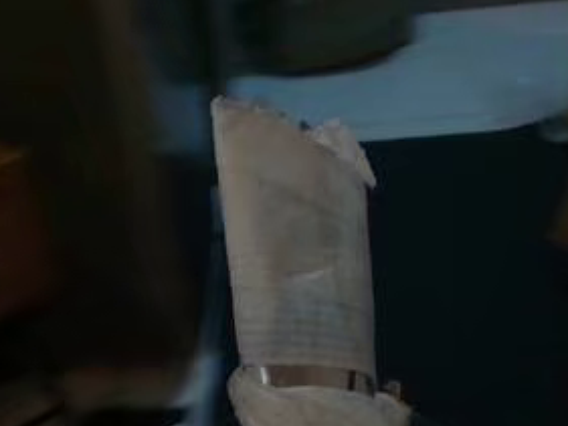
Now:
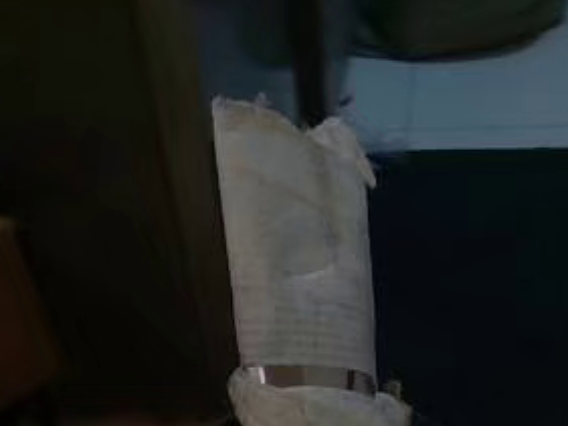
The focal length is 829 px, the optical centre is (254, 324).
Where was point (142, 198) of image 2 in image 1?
[99, 161]
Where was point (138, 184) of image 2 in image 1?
[95, 149]
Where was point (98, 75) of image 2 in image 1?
[62, 56]
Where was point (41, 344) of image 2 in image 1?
[43, 258]
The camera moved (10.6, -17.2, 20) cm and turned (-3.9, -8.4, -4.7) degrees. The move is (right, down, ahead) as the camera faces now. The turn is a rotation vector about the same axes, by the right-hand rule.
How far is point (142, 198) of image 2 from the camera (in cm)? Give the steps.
Match in image 1: (99, 161)
Lens distortion: small
Corrected for the turn = (99, 161) rotated by (3.9, 8.4, 4.7) degrees = (237, 97)
Parallax in y = 97 - 198 = -101 px
Pixels from centre = 97 - 324 = -227 px
Depth = (focal length · move down - pixels from centre · move ahead) / parallax = (829 · (-17.2) - (-227) · 20) / (-101) = (-14258.8 - (-4540)) / (-101) = -9718.8 / (-101) = 96.2 cm
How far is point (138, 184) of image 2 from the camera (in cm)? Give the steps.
Match in image 1: (95, 149)
Lens distortion: small
Corrected for the turn = (95, 149) rotated by (3.9, 8.4, 4.7) degrees = (234, 85)
Parallax in y = 85 - 184 = -99 px
Pixels from centre = 85 - 324 = -239 px
Depth = (focal length · move down - pixels from centre · move ahead) / parallax = (829 · (-17.2) - (-239) · 20) / (-99) = (-14258.8 - (-4780)) / (-99) = -9478.8 / (-99) = 95.7 cm
